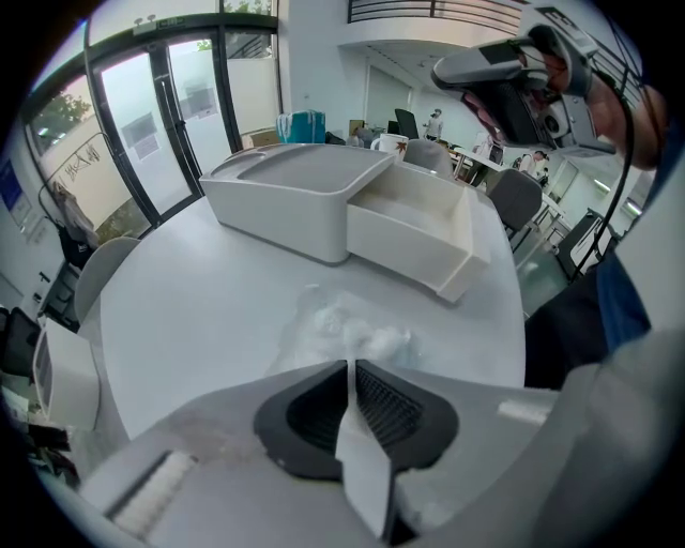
Operator: please estimate depth for point (462, 154)
Measure in meters. Reply in plain English.
Robot: It's 0.9 m away.
Operator: I need to know which of point (207, 373) and point (336, 135) is farther from the camera. Reply in plain English.
Robot: Point (336, 135), it's more distant.
Operator: Straight-line distance, point (336, 135) to point (264, 137), in meters? Reply in plain English.
Robot: Best guess: 1.7 m.
Operator: Quick one: depth of point (264, 137), in meters? Reply in plain English.
Robot: Roughly 1.6 m from the viewpoint.
Operator: Estimate the distance between the camera and point (259, 143). Measure in meters. Reply in plain English.
Robot: 1.6 m or so.
Operator: Find the depth of point (323, 134). Measure in meters. Reply in plain English.
Robot: 1.6 m or so.
Operator: Point (259, 143) is how far from point (323, 134), in meters? Reply in plain English.
Robot: roughly 0.9 m
Operator: More than 0.8 m between the camera and point (213, 162)? (yes/no)
Robot: yes
